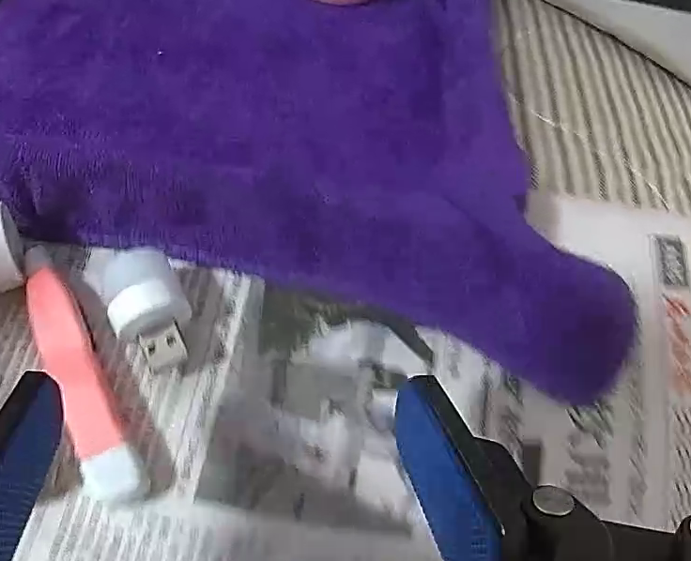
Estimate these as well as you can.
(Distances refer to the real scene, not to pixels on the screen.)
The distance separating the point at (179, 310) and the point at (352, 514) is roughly 75 mm.
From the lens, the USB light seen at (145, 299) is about 151 mm away.
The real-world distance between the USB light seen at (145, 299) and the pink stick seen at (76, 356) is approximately 27 mm.
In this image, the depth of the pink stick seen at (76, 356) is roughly 151 mm.
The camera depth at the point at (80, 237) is 178 mm.
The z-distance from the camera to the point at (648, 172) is 223 mm.
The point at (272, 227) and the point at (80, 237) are 70 mm apart.
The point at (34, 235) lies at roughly 179 mm from the camera.
